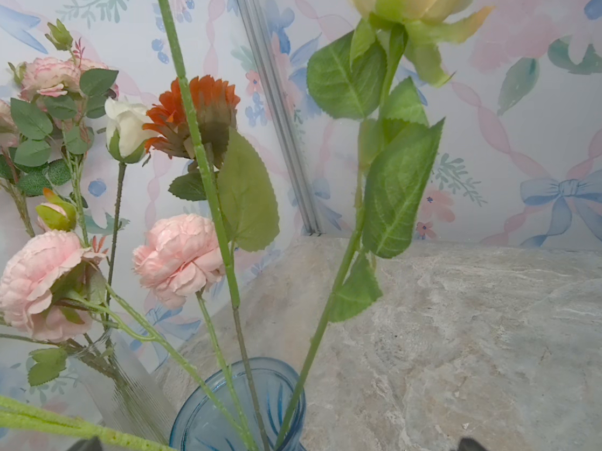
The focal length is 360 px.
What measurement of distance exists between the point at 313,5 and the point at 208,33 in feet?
0.75

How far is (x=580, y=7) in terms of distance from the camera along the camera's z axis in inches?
21.90

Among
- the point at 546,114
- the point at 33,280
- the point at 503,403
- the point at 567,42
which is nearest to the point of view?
the point at 33,280

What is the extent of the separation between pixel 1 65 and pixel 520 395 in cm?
82.2

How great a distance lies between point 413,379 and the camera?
0.49 m

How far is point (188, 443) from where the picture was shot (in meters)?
0.24

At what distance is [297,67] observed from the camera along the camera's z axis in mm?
872

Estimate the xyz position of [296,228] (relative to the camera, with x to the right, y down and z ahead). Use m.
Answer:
(-0.017, 0.011, 1.023)

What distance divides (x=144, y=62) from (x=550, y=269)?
78.8 centimetres

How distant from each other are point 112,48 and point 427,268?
0.69 meters

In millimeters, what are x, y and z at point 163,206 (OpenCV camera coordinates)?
(-283, -34, 722)

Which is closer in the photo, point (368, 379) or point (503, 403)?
point (503, 403)

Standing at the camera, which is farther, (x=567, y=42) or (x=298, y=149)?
(x=298, y=149)

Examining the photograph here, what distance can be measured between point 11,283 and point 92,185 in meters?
0.45

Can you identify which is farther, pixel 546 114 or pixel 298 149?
pixel 298 149

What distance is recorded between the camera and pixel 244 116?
0.88 meters

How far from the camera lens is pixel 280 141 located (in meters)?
0.97

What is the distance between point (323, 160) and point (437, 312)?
0.48m

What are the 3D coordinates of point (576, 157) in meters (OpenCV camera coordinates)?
(0.450, -0.101, 0.640)

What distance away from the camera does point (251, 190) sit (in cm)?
30.8

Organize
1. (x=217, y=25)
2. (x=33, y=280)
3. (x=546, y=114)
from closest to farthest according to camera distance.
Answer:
1. (x=33, y=280)
2. (x=546, y=114)
3. (x=217, y=25)

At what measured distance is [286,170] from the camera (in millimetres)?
989

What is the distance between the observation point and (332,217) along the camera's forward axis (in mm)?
1022
